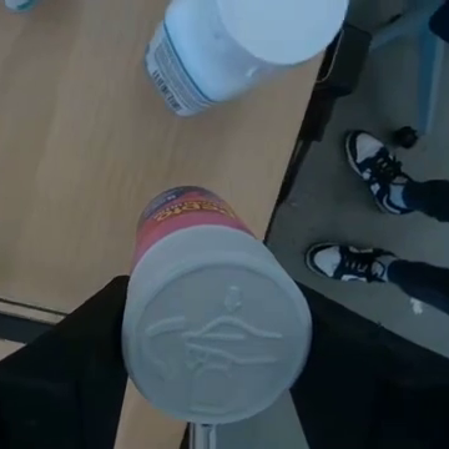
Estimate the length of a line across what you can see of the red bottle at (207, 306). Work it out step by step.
Actual size ~ 3.7 cm
Edge pixels: (128, 294), (309, 322)
Size in pixels = sqrt((309 - 128)**2 + (322 - 294)**2) = 183 px
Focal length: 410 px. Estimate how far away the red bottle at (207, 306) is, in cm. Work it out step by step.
Distance from the camera = focal length * actual size / size in pixels = 410 * 3.7 / 183 = 8.3 cm
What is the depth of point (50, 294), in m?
0.194
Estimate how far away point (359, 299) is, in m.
1.299
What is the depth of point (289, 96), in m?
0.200
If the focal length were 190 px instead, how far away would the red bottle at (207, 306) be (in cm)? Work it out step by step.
Distance from the camera = focal length * actual size / size in pixels = 190 * 3.7 / 183 = 3.8 cm
